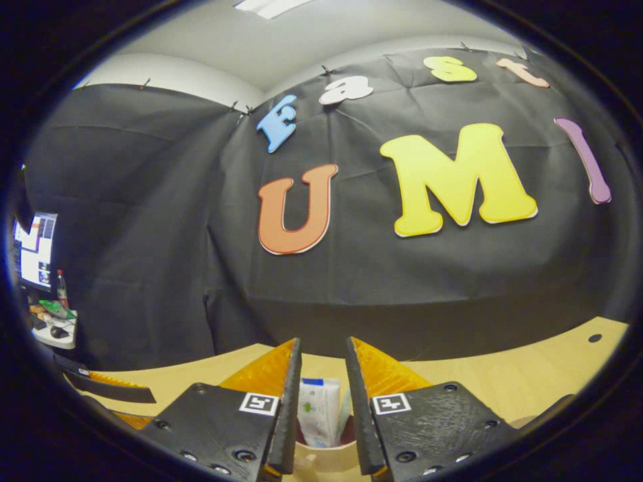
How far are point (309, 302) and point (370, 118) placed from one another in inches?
27.06

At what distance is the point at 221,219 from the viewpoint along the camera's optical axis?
0.830 m

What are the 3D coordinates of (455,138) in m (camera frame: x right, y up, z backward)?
(0.354, 0.317, -0.427)

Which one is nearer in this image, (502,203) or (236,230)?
(502,203)

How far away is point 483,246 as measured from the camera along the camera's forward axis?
1.161ft

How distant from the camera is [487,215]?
0.359 metres

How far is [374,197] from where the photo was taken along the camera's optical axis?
21.06 inches

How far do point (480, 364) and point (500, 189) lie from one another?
440 mm

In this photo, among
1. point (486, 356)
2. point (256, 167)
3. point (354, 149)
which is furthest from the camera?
point (256, 167)

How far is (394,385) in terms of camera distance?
0.248 feet

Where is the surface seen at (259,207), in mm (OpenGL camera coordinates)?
(-240, 146, -800)

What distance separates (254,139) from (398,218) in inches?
35.31

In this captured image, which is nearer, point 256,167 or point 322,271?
point 322,271

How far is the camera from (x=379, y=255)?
0.487m

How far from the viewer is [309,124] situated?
0.753 meters

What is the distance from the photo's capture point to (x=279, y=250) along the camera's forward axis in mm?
662

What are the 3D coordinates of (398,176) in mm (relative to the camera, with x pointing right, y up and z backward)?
(197, 191, -509)

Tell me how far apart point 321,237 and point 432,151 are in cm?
40.6

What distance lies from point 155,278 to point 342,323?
2.459 feet

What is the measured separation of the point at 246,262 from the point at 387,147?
2.079 ft

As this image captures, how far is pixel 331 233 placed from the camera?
1.894 ft

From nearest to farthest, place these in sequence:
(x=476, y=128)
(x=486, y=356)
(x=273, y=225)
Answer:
(x=486, y=356), (x=476, y=128), (x=273, y=225)
